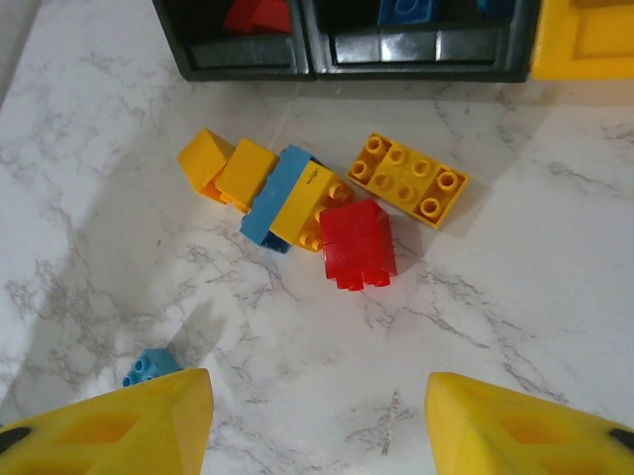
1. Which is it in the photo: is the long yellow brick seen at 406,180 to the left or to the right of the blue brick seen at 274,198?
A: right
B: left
A: right
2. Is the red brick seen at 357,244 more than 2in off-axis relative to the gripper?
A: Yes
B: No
B: No
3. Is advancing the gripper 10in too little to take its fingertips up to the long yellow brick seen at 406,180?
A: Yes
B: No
B: No
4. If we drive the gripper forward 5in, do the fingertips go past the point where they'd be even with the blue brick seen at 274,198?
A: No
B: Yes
A: No
